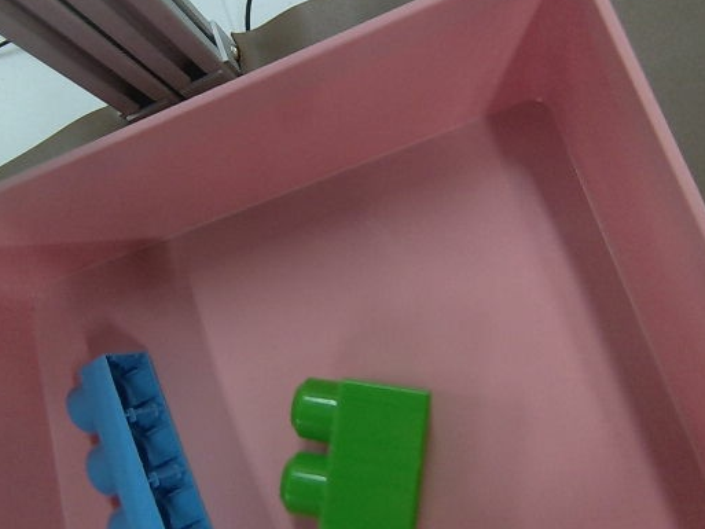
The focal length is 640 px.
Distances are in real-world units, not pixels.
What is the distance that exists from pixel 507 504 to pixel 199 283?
0.184 m

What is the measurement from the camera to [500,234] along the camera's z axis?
30.1 centimetres

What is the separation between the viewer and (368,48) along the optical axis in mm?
233

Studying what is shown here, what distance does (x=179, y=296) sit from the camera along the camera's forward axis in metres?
0.338

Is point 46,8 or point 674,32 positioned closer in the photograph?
point 46,8

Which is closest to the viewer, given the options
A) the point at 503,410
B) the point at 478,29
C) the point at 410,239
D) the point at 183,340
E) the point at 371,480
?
the point at 478,29

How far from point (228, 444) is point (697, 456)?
0.685 ft

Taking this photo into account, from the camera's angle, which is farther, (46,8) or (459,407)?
(459,407)

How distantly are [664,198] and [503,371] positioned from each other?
0.115m

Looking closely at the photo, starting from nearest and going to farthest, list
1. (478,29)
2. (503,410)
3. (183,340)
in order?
(478,29) → (503,410) → (183,340)

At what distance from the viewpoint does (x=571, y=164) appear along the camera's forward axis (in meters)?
0.297

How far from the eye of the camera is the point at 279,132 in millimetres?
273

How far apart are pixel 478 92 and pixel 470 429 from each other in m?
0.152

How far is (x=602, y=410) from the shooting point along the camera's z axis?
10.98 inches

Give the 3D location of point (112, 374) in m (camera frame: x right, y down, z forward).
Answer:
(-0.119, 0.054, 0.311)

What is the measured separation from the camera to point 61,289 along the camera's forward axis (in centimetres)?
35.8

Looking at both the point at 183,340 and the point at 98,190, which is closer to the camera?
the point at 98,190

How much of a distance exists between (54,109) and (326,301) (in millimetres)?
345

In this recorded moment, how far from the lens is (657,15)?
11.76 inches

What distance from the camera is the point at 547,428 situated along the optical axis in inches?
11.15

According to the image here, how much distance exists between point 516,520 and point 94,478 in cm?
19.6

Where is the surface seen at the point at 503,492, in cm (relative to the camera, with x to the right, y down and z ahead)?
(6.6, 9.9, 28.4)

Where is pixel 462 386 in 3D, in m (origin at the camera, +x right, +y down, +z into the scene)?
(0.050, 0.056, 0.295)
